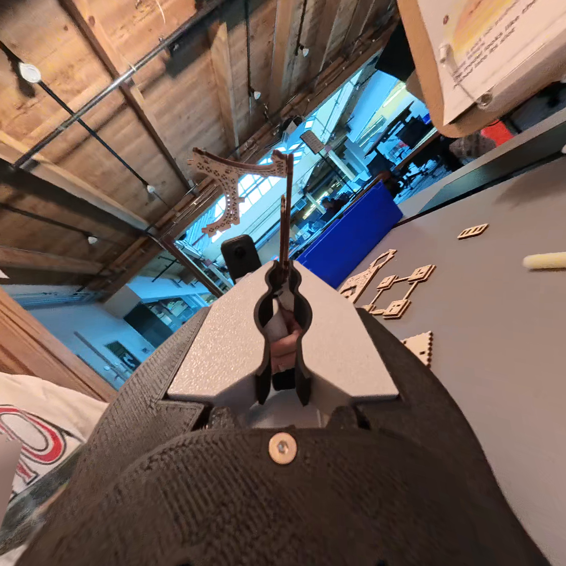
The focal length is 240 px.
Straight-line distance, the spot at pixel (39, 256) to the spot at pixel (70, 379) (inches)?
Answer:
They're about 157 in apart.
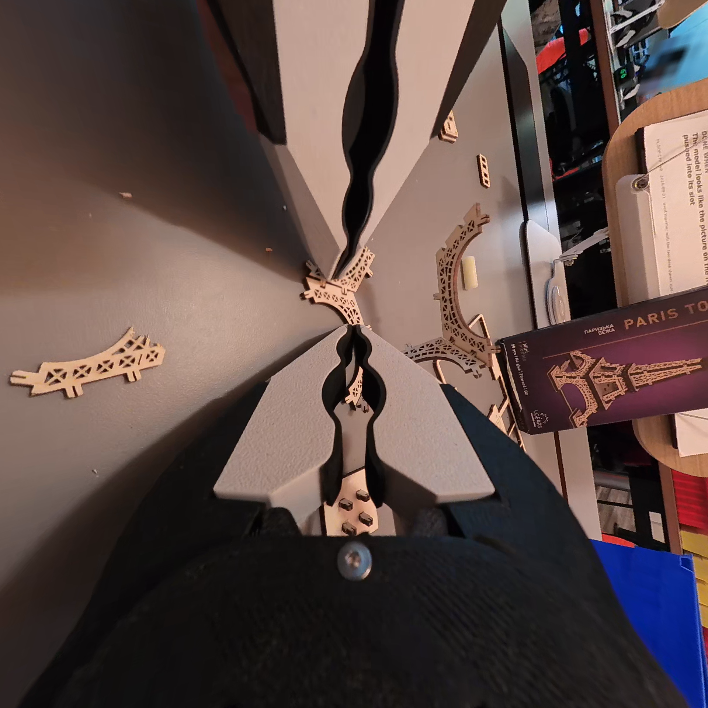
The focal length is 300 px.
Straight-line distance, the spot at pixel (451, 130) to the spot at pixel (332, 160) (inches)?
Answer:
They're about 8 in apart.
